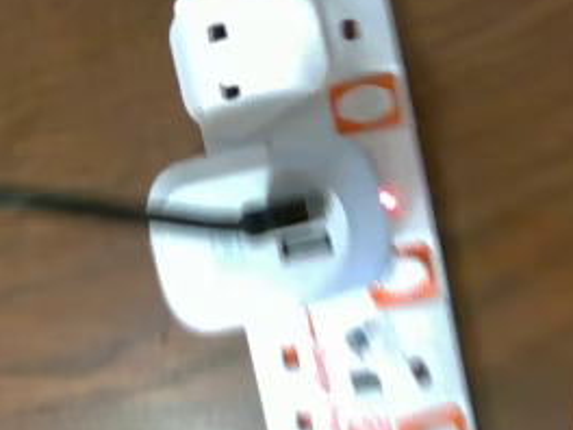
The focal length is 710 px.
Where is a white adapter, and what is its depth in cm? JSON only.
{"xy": [330, 287], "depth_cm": 19.5}
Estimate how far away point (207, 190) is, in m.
0.195
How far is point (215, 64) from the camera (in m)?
0.221
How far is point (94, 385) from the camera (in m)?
0.278
